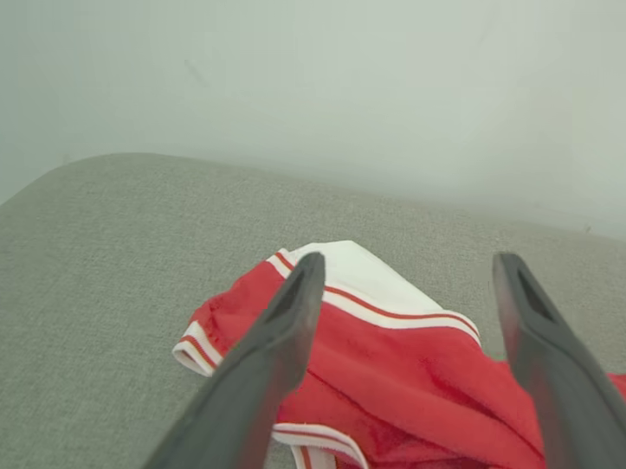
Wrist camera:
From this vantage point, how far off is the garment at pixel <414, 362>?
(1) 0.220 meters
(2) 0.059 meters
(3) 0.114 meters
1
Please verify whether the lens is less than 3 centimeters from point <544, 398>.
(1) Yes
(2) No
2
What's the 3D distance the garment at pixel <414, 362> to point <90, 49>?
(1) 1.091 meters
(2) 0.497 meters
2
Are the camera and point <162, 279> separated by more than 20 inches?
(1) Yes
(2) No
2
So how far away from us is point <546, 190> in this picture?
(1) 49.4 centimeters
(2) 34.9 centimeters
1
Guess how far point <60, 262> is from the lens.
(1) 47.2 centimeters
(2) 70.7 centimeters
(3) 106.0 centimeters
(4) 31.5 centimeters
4
